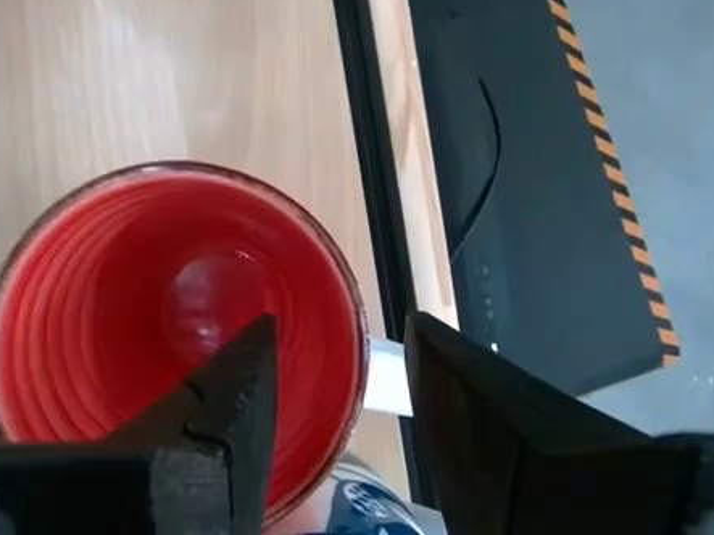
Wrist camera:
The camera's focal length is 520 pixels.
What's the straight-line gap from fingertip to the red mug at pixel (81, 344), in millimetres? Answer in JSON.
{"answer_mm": 82}
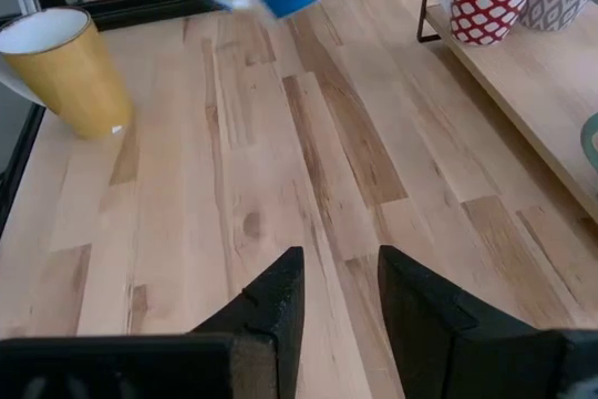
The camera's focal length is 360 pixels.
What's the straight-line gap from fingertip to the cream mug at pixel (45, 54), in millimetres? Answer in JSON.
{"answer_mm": 383}
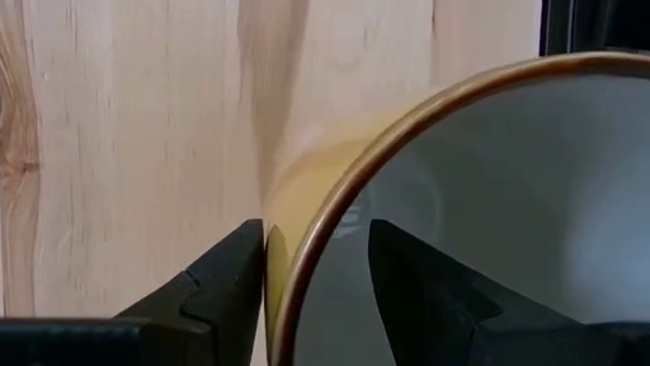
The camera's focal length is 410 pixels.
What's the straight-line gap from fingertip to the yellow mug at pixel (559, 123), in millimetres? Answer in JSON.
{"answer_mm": 65}
